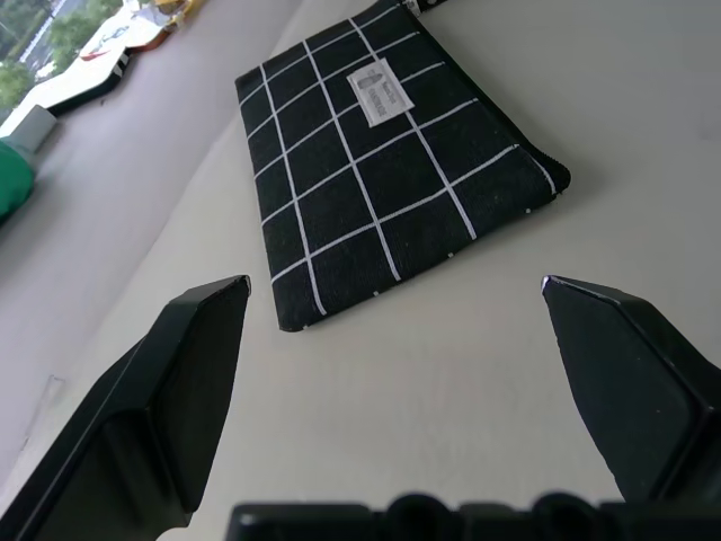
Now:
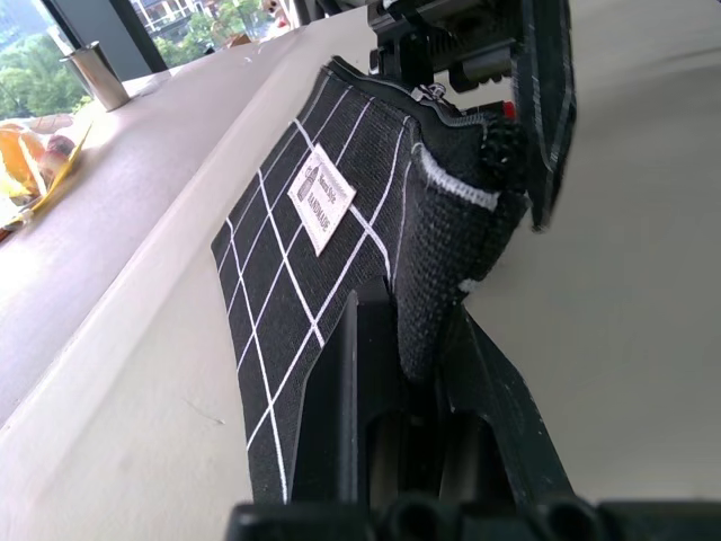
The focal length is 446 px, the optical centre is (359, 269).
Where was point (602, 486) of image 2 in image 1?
[629, 132]
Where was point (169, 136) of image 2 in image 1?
out of view
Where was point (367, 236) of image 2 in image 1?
moved
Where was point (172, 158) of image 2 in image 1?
out of view
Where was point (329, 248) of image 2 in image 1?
moved
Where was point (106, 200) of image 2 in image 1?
out of view
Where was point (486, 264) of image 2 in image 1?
on the gripper
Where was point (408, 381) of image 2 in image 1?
on the gripper
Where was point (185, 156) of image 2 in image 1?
out of view
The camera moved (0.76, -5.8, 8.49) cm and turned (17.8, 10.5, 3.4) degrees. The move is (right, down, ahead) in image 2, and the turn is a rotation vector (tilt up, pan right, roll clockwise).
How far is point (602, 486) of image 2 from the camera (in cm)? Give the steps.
In image 1: (629, 132)
Lens distortion: small
Corrected for the turn = (629, 132) rotated by (-17.8, -10.5, -3.4) degrees = (514, 269)
Shift in y = 269 - 486 = -217 px
Pixels from centre = 269 - 269 = 0 px
Depth = (focal length * move down - pixels from centre * move ahead) / shift = (446 * (-5.8) - 0 * 8.49) / (-217) = (-2586.8 - 0) / (-217) = -2586.8 / (-217) = 11.9 cm
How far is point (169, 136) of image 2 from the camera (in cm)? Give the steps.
In image 1: out of view, so can't triangulate
Depth ~ 44.9 cm
